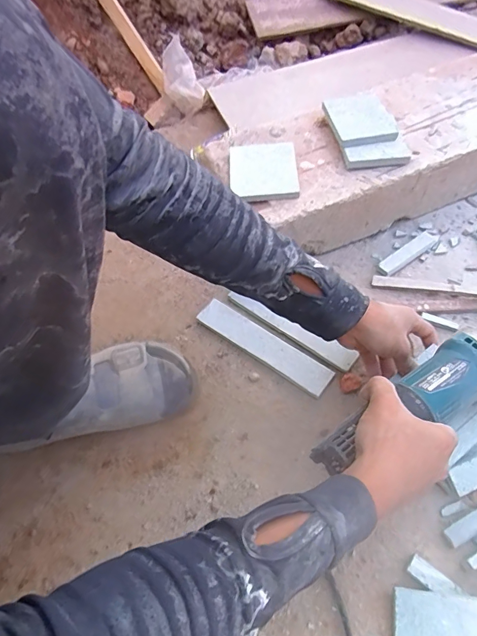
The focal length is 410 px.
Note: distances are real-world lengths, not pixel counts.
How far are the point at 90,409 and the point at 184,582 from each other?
27.8cm

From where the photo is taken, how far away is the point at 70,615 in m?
0.204

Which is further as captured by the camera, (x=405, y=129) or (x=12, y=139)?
(x=405, y=129)

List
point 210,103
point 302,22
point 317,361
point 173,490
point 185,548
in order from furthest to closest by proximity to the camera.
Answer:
point 302,22 → point 210,103 → point 317,361 → point 173,490 → point 185,548

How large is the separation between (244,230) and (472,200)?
0.493m

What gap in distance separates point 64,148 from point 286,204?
1.327 feet

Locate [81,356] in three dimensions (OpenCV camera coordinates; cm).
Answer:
(-10.8, 2.8, 28.9)

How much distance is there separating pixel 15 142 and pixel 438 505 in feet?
1.565

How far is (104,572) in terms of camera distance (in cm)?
22.8

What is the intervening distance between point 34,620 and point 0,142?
8.56 inches

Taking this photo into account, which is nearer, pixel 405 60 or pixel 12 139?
pixel 12 139

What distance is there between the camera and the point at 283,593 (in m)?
0.230

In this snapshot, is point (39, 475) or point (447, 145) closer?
point (39, 475)

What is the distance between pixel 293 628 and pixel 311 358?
0.294 m

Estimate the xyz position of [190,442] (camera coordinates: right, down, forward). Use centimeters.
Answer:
(-5.7, 15.2, 48.5)

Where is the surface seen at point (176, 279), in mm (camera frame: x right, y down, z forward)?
(-90, -55, 623)

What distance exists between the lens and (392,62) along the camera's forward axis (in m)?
0.882

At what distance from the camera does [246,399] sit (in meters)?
0.511

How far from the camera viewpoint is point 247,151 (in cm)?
59.5

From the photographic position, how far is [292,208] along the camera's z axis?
1.787 feet

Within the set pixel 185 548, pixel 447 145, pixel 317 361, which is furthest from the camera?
pixel 447 145

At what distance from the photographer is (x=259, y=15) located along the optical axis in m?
0.949

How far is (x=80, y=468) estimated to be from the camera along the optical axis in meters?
0.482
